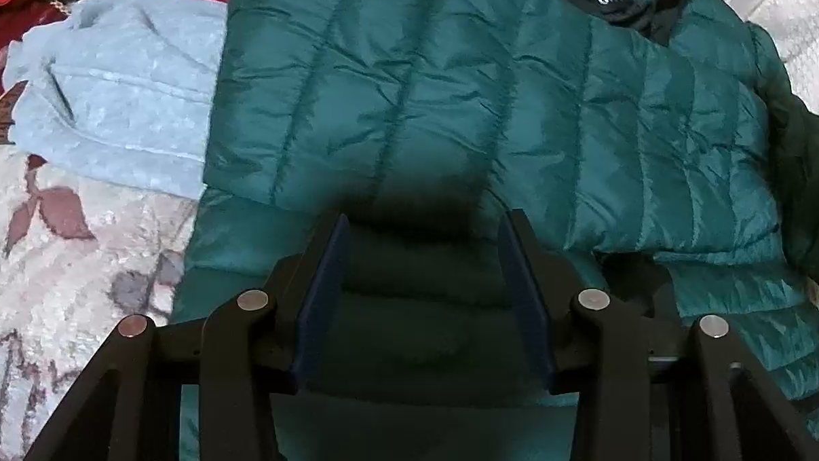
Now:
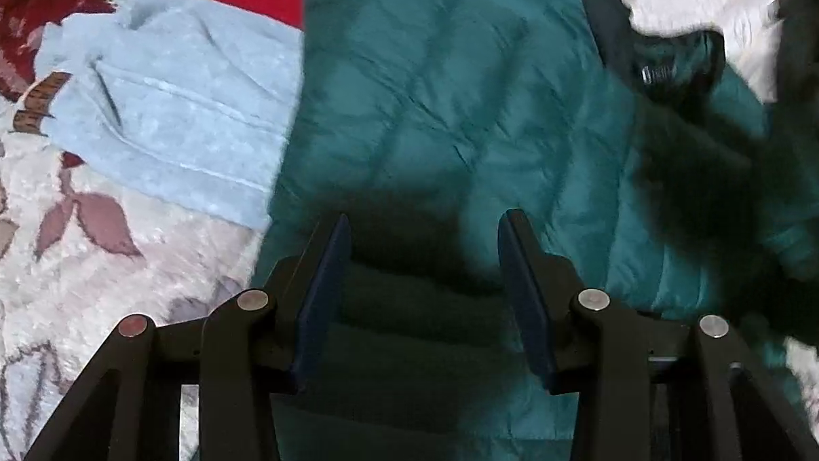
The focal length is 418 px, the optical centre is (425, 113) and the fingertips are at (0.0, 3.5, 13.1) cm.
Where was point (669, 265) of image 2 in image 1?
[651, 197]
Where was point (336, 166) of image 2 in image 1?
[257, 121]
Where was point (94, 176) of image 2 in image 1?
[55, 172]
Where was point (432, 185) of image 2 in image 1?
[356, 127]
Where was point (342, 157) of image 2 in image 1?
[261, 111]
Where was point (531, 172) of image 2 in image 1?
[466, 103]
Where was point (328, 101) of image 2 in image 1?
[245, 58]
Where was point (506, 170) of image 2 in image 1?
[437, 104]
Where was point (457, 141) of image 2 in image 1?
[380, 80]
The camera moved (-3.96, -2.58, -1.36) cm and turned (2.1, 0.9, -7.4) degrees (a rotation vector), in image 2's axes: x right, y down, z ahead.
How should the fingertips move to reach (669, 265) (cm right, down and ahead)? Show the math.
Same point in image 1: (651, 197)
Lens distortion: too large to triangulate
Depth by eye ≈ 22.6 cm
Right of the camera ≈ 15.9 cm
Down from the camera ≈ 10.0 cm
From the fingertips = (right, down, depth) - fingertips = (15.9, 10.0, 22.6) - (0.0, 3.5, 13.1) = (15.9, 6.5, 9.5) cm
Between the fingers? no
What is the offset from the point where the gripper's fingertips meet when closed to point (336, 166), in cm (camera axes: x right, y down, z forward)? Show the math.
Same point in image 1: (257, 121)
Lens distortion: too large to triangulate
Depth by eye ≈ 20.0 cm
Right of the camera = (x - centre x) · depth / focal length = (336 - 425) · 20.0 / 418 = -4.3 cm
Down from the camera = (y - centre y) · depth / focal length = (166 - 113) · 20.0 / 418 = 2.5 cm
From the fingertips = (right, down, depth) - fingertips = (-4.3, 2.5, 20.0) - (0.0, 3.5, 13.1) = (-4.3, -1.0, 6.9) cm
Between the fingers? no
